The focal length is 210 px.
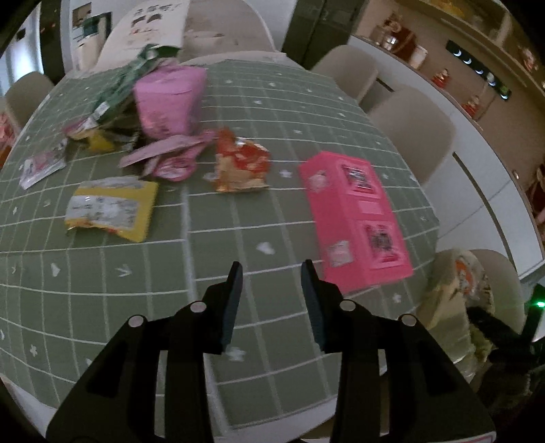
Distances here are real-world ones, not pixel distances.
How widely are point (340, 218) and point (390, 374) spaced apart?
0.177 metres

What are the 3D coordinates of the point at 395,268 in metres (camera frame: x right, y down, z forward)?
(0.132, 0.054, 0.189)

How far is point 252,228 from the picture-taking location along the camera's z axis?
215 mm

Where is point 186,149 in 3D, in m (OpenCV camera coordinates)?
(-0.100, -0.081, 0.227)

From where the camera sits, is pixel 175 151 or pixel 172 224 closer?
pixel 172 224

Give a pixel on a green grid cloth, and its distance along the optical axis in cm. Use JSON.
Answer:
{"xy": [211, 259], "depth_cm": 18.7}

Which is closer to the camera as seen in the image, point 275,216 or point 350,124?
point 275,216

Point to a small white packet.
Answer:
[41,167]

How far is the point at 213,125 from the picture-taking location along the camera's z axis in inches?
11.29

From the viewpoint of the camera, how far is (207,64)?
42.2 cm

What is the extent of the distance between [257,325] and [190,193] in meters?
0.152

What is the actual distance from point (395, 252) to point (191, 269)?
0.693 ft

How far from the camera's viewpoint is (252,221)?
219 mm

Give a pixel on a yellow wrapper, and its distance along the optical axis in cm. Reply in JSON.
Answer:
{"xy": [109, 211], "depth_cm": 16.0}

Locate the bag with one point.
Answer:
(456, 293)

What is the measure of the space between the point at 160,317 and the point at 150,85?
9.41 inches

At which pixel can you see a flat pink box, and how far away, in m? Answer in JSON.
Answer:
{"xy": [354, 211], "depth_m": 0.212}

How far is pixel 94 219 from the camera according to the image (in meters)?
0.151

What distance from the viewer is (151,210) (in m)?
0.181

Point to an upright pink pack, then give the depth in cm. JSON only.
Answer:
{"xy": [170, 99], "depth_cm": 18.6}

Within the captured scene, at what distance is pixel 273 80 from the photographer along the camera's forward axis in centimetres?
43.0

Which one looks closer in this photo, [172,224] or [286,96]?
[172,224]

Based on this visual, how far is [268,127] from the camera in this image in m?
0.313
